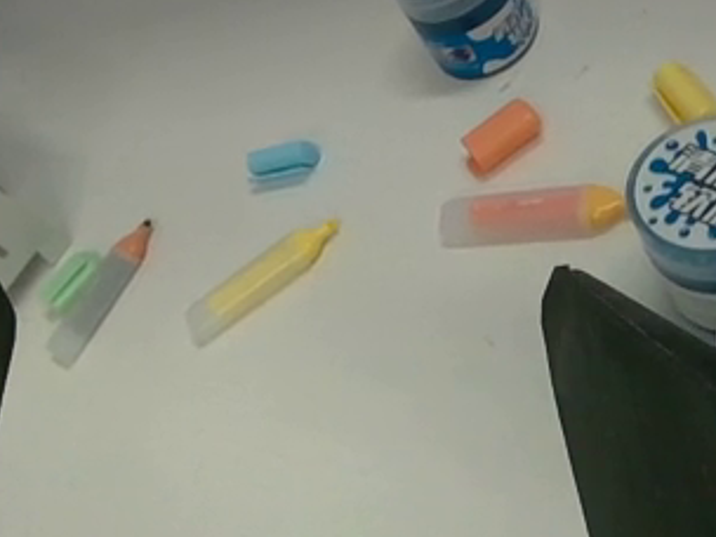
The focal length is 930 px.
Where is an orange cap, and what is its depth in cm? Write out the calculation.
Location: (509, 130)
Opposite edges: (469, 159), (536, 110)
Size in the image = √((536 − 469)² + (159 − 110)²) = 83 px
Real size ≈ 4.2 cm
Distance from the camera = focal length × real size / size in the image = 930 × 4.2 / 83 = 47.1 cm
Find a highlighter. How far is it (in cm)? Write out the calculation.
Location: (295, 250)
Opposite edges: (191, 330), (337, 223)
Size in the image = √((337 − 191)² + (330 − 223)²) = 181 px
Real size ≈ 10.4 cm
Distance from the camera = focal length × real size / size in the image = 930 × 10.4 / 181 = 53.4 cm
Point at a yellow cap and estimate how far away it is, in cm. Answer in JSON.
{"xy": [684, 95], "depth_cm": 43.8}
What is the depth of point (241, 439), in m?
0.48
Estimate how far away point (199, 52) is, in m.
0.70
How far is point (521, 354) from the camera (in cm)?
42.5
